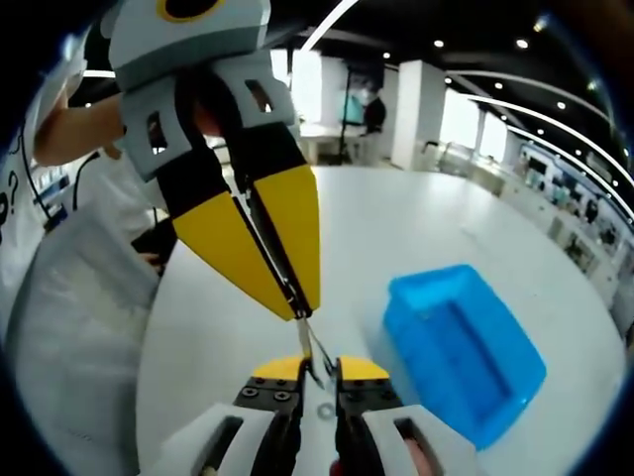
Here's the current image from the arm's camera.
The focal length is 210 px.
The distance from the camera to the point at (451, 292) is 22.1 centimeters.
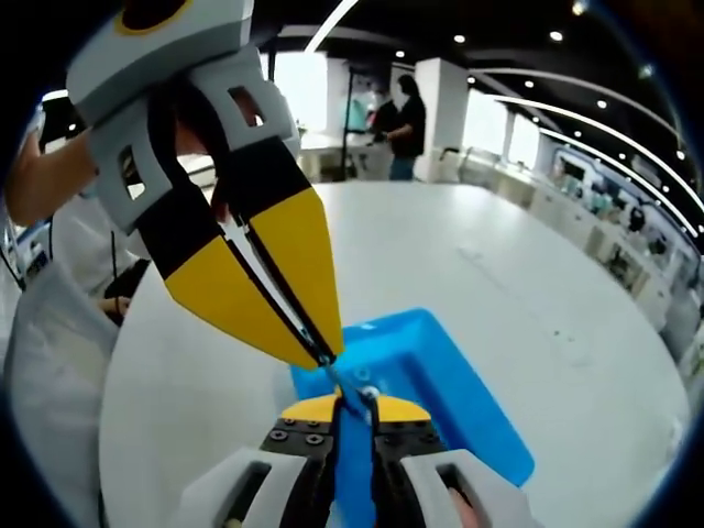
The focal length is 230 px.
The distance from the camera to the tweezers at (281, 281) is 7.0 centimeters.
